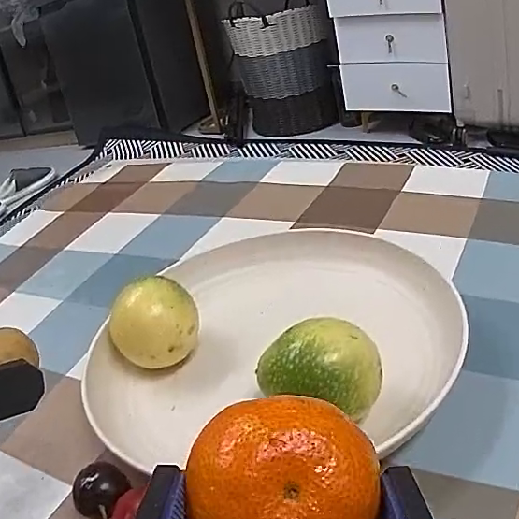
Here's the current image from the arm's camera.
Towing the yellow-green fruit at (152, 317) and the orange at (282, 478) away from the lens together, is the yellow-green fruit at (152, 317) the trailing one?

no

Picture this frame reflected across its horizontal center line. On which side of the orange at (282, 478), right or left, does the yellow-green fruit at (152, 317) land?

left

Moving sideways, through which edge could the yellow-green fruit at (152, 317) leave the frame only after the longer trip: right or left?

right

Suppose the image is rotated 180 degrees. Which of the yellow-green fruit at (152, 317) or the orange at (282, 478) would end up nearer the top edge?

the orange

